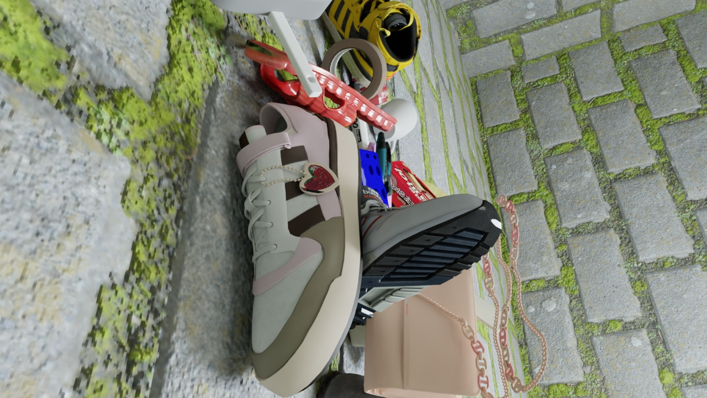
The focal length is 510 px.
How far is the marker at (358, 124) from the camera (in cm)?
83.1
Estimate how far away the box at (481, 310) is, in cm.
66.1
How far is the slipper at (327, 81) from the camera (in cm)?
59.9
